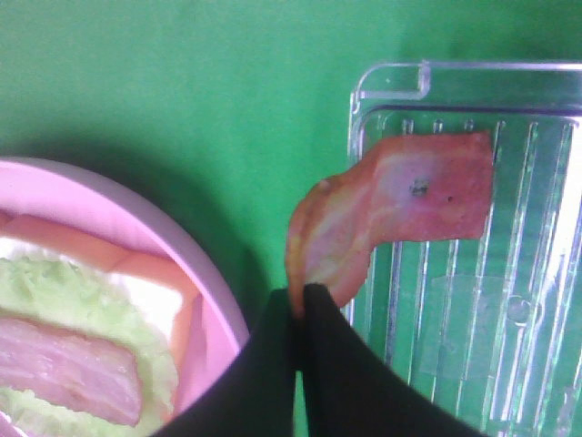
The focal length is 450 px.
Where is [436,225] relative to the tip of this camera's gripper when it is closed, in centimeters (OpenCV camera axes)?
(5.8, -2.2, 6.0)

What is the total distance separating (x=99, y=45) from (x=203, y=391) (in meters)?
0.176

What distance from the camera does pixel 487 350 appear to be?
0.203 metres

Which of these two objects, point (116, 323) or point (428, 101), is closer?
point (428, 101)

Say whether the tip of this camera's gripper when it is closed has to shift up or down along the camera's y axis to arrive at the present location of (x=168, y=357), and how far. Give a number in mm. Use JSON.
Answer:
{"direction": "down", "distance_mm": 39}

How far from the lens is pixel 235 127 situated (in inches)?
7.92

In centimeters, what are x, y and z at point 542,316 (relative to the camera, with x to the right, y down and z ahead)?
(10.6, 4.8, 19.3)

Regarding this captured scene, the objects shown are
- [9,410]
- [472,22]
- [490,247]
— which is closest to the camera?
[472,22]

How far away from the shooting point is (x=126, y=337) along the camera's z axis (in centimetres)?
20.7

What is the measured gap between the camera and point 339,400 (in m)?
0.069

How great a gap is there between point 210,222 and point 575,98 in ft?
0.517

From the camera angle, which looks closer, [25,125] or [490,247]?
[490,247]

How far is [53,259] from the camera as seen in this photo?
205 millimetres

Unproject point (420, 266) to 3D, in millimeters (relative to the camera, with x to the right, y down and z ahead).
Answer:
(57, 28, 200)

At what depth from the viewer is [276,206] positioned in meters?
0.207

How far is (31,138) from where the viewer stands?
0.226 m

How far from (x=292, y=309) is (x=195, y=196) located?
0.402 ft

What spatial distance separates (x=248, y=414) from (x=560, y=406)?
19.2 centimetres

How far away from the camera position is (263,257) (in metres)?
0.215

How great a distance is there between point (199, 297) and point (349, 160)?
0.093 meters

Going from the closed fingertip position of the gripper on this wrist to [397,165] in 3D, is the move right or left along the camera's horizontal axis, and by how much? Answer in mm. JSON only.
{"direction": "right", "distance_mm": 41}

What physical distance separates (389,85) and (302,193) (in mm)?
59

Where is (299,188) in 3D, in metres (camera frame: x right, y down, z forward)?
(0.004, -0.006, 0.202)

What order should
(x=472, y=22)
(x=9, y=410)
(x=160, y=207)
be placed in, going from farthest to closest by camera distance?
(x=9, y=410), (x=160, y=207), (x=472, y=22)

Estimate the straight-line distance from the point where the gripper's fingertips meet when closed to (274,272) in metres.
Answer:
0.096

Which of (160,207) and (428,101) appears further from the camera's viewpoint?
(160,207)

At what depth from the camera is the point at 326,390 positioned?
73 millimetres
